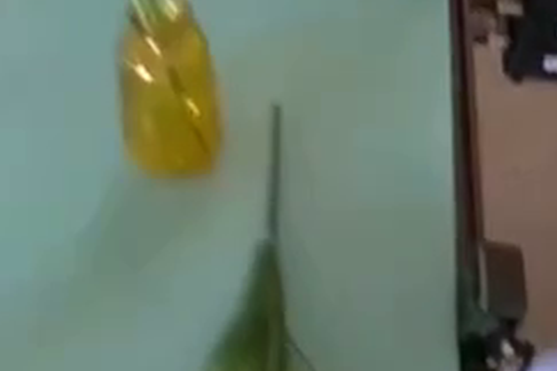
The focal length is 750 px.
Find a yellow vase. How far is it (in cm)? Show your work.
Position in the image: (170, 88)
Opposite edges: (123, 93), (214, 82)
Size in the image = √((214 − 123)² + (93 − 82)²) = 92 px
Actual size ≈ 5.4 cm
Depth = focal length × actual size ÷ size in the image = 750 × 5.4 ÷ 92 = 44.0 cm
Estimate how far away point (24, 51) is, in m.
0.531
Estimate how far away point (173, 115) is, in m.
0.446
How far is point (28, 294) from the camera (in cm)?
43.5
